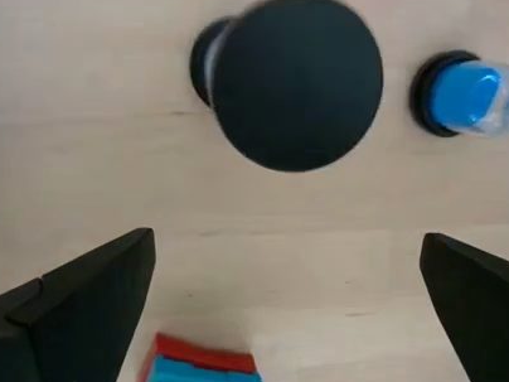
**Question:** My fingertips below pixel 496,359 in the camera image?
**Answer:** No.

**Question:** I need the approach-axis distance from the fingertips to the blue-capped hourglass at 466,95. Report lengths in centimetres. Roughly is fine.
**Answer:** 10 cm.

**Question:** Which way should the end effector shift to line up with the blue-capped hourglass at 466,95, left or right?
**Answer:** Right.

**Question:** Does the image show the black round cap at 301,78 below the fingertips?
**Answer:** No.

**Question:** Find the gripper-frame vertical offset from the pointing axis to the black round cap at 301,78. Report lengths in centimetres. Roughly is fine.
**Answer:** Up by 4 cm.

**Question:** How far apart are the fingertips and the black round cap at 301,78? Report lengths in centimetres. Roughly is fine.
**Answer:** 4 cm.

